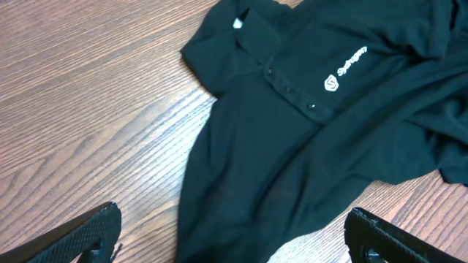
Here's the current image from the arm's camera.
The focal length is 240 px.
### To put the small white logo at (332, 85) dead centre, is aiming the camera a bit more to the left the correct fix?
No

### If you slide a card upward over the picture from the bottom, which of the white tag at (238, 23) or the small white logo at (332, 85) disappears sooner?
The small white logo

### If this photo were turned upside down, would the white tag at (238, 23) show up to the right or left of the small white logo at (332, 85)?
Right

### If you swept your eyes up from the bottom edge of the picture, which of the white tag at (238, 23) or the small white logo at (332, 85) would you come to first?
The small white logo

